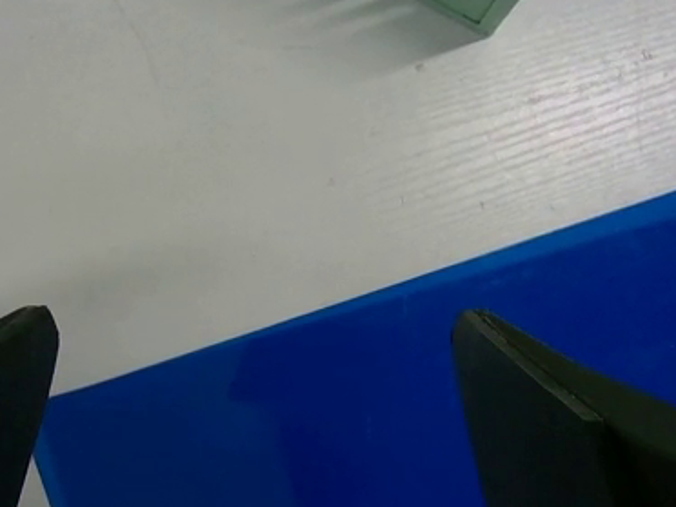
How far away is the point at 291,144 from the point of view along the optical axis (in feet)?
0.91

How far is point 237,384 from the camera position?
280 mm

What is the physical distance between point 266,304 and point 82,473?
10.3 centimetres

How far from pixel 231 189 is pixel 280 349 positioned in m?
0.07

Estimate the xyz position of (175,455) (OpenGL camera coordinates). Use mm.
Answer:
(-65, -81, -282)

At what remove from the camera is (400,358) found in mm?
279

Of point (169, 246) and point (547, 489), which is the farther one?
point (169, 246)

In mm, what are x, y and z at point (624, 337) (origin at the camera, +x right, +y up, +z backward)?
(108, -32, -278)

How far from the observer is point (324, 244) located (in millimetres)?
279

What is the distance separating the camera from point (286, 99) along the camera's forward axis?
27.6cm

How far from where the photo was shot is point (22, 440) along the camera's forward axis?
128mm

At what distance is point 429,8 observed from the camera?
0.27m

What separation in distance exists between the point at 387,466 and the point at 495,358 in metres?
0.17

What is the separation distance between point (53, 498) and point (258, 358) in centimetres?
10.4

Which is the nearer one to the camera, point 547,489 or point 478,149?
point 547,489

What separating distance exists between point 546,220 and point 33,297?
205 mm

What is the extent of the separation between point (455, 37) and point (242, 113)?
3.41 inches

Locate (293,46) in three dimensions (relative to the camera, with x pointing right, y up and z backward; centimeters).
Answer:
(-1.8, 8.1, -27.5)

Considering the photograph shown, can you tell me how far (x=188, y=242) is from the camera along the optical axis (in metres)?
0.28

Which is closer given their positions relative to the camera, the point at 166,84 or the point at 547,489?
the point at 547,489

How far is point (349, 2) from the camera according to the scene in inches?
10.78
